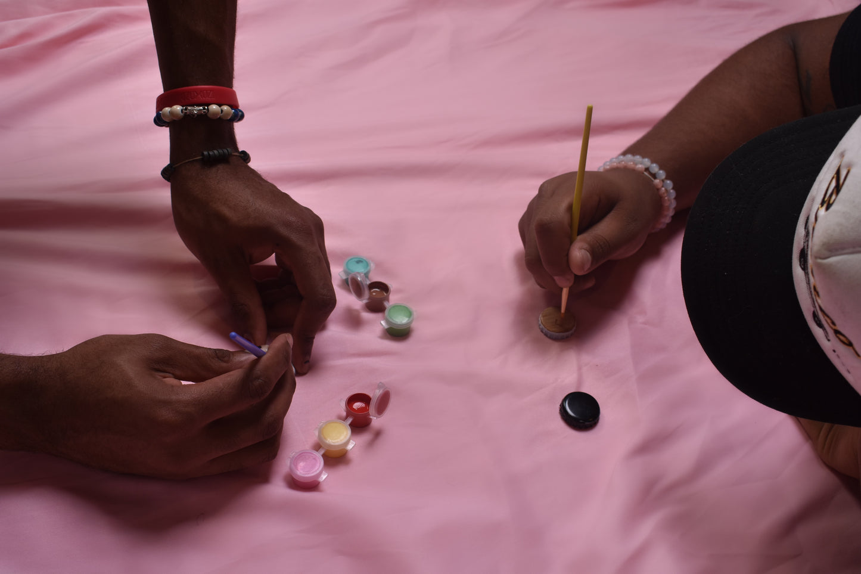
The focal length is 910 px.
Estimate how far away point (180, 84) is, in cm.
67.6
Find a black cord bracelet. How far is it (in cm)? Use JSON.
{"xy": [207, 160], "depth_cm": 66.7}
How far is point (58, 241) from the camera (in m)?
0.705
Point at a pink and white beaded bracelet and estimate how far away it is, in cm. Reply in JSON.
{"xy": [655, 179], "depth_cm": 73.5}
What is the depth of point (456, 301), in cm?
71.0
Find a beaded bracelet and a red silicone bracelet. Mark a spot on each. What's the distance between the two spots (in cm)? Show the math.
Beaded bracelet: pixel (197, 111), depth: about 66.8 cm
Red silicone bracelet: pixel (197, 96), depth: about 67.0 cm
Offset across the image: about 1.1 cm
Depth offset = 67.0 - 66.8 = 0.2 cm
Total distance = sqrt(offset across the image^2 + depth offset^2) = sqrt(1.1^2 + 0.2^2) = 1.1 cm
